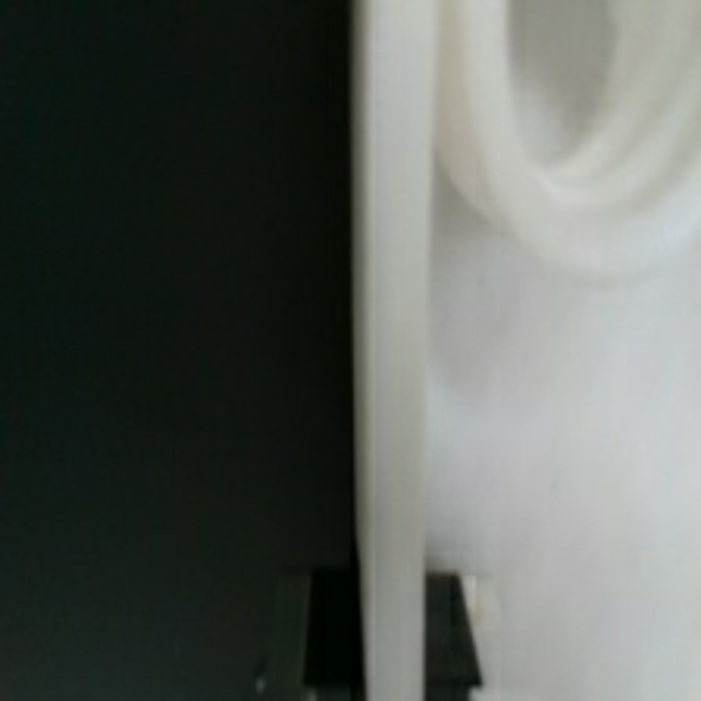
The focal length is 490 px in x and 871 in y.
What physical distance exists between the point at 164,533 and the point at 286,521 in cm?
2.9

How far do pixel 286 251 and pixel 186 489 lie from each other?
1.55 inches

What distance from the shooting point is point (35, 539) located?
0.378 feet

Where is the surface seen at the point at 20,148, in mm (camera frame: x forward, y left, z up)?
(103, 70, 23)

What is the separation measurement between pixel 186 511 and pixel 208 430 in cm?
1.3

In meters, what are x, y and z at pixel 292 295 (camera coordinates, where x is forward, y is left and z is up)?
(0.110, 0.014, 0.006)

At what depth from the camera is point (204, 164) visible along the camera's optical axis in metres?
0.105

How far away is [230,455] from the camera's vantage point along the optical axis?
4.50 inches

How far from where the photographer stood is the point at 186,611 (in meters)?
0.120

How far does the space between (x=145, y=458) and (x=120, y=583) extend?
0.019 metres

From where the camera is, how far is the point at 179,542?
0.117 m

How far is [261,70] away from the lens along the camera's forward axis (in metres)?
0.102

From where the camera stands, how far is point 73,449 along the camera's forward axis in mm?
113

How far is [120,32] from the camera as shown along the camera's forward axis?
0.100 m

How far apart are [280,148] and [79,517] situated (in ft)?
0.220

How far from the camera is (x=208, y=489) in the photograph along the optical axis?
0.115 m

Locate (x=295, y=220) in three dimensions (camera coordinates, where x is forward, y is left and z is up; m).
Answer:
(0.107, 0.013, 0.015)
